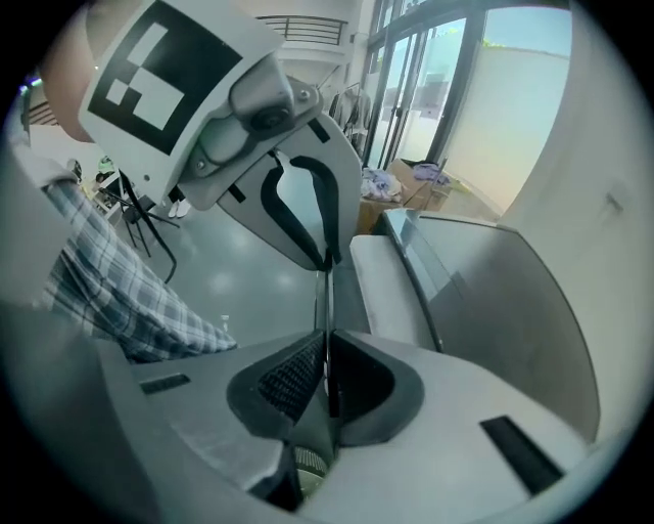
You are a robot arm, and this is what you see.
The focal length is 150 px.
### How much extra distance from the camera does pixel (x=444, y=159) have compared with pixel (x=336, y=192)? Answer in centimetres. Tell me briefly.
54.8 cm.

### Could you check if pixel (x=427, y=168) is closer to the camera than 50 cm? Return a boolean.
False

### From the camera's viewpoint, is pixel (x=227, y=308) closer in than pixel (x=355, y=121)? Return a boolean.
True

